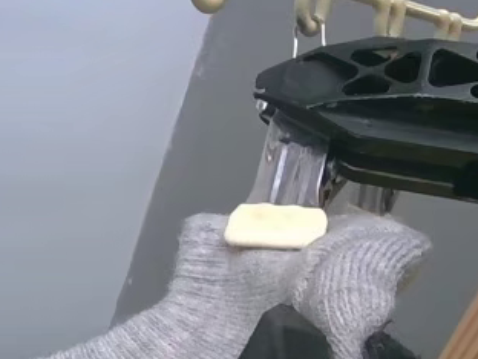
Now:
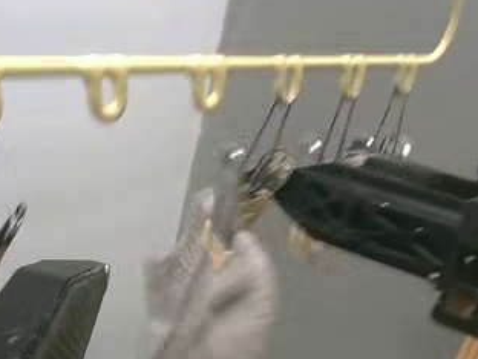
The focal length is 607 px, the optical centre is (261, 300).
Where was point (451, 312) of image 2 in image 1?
moved
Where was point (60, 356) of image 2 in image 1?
on the gripper
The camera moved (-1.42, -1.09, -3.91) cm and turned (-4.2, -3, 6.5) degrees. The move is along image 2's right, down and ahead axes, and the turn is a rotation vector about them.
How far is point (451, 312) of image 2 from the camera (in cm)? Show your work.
In image 1: it moved, so can't triangulate
Depth ~ 18.0 cm
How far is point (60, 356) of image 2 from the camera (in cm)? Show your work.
In image 1: it moves with the camera, so can't triangulate
Depth ~ 7.6 cm
